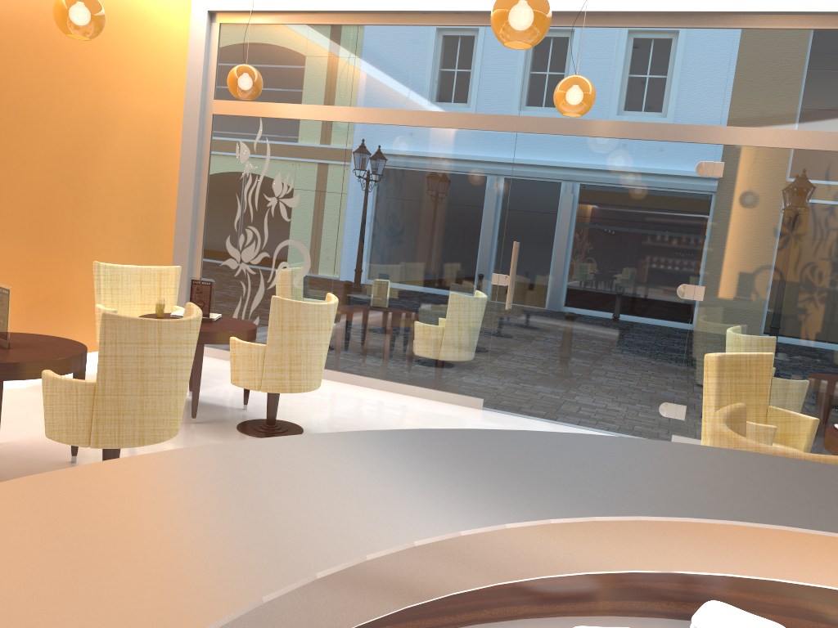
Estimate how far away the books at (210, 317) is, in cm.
573.5
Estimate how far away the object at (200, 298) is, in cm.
550.6
